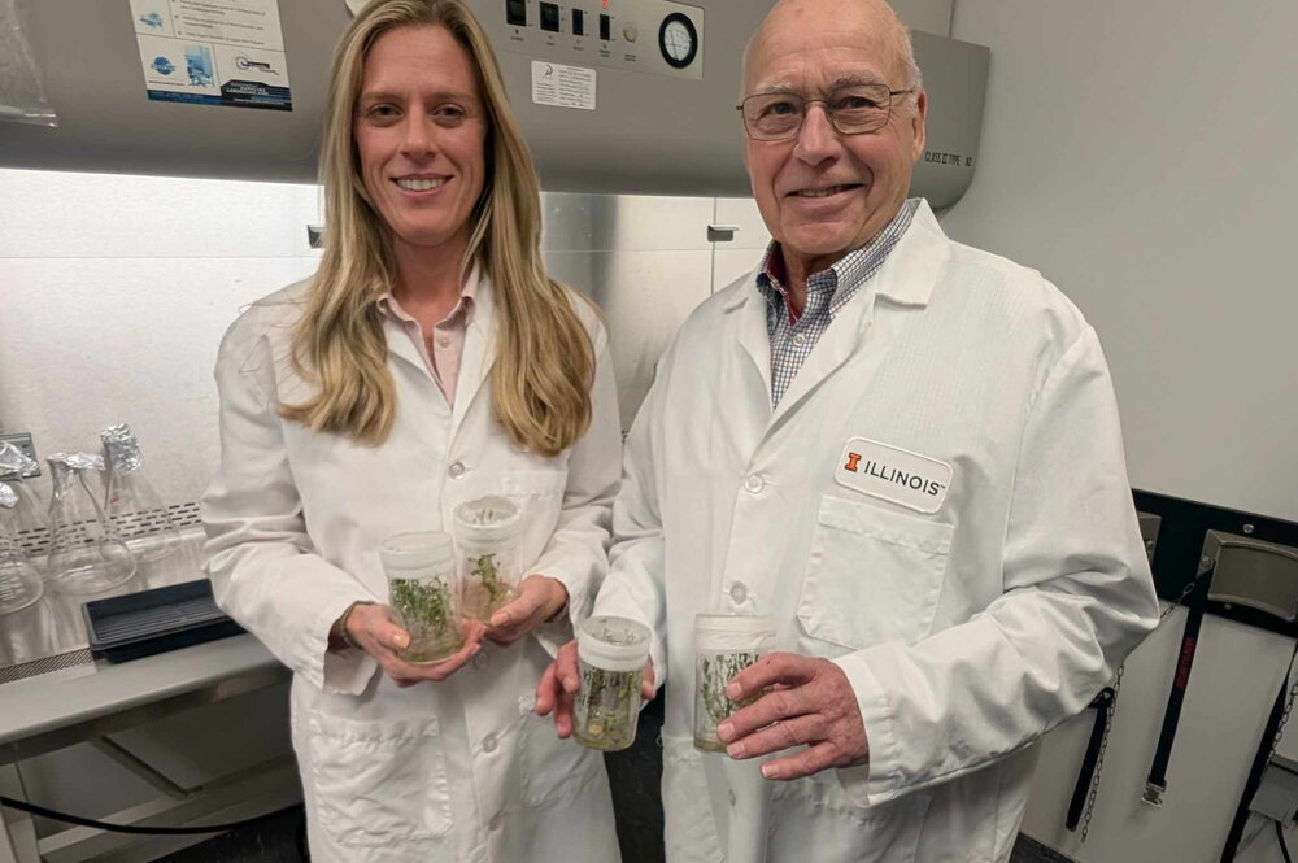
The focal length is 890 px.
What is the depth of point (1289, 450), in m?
1.260
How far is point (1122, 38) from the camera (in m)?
1.352
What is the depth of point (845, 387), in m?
0.803
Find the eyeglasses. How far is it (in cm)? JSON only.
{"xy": [836, 108], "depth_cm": 79.4}
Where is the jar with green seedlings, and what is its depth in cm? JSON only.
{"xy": [609, 681], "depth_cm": 77.5}
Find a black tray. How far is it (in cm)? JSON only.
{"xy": [155, 622], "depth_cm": 107.7}
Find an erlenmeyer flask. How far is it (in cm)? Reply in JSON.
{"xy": [135, 498], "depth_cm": 122.4}
